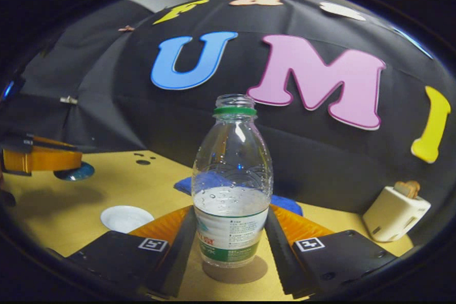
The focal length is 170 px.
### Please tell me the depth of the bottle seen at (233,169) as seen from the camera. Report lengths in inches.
4.4 in

